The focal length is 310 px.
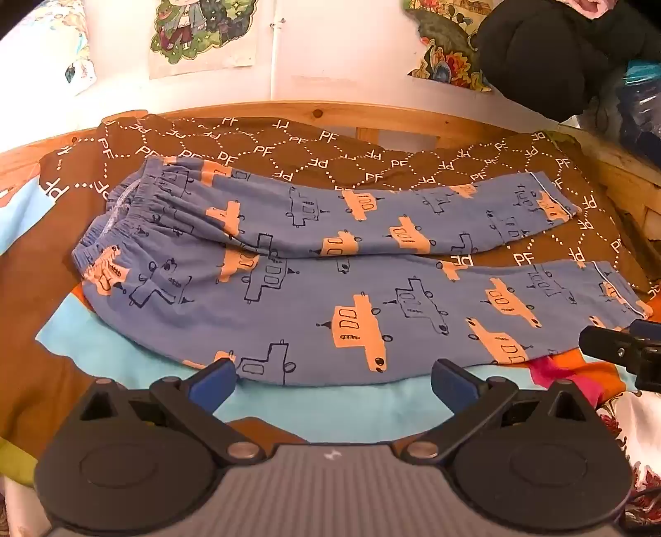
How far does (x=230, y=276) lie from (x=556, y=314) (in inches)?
13.42

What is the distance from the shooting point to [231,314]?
0.247 meters

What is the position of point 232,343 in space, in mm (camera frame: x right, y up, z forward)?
(-77, -43, 221)

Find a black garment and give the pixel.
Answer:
[550,58]

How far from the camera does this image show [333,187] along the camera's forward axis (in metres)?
0.477

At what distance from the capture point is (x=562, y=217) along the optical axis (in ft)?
1.214

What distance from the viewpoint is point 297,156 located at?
48.1 centimetres

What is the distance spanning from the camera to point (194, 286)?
253 mm

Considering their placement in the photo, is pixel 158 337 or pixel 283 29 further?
pixel 283 29

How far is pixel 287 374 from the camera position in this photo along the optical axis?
204 millimetres

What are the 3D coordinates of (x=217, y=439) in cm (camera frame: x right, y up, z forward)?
(-2.7, -3.6, 6.2)

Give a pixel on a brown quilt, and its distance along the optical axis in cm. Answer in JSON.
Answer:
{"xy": [289, 157], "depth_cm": 47.8}

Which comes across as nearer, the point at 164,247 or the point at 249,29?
the point at 164,247

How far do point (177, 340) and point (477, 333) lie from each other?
24.6cm

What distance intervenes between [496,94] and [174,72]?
77.0 cm

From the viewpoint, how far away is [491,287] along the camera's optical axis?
1.051 ft

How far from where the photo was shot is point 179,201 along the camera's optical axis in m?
0.277

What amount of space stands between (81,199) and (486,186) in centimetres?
54.8

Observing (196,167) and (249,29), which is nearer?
(196,167)
